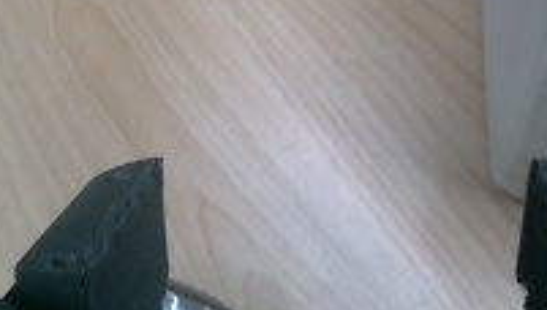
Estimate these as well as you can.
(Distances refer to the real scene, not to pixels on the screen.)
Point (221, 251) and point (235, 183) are 1 in apart.
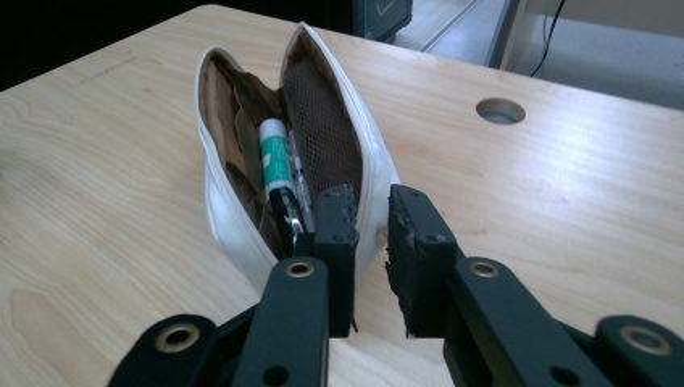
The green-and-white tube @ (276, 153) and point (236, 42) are 14 in apart.
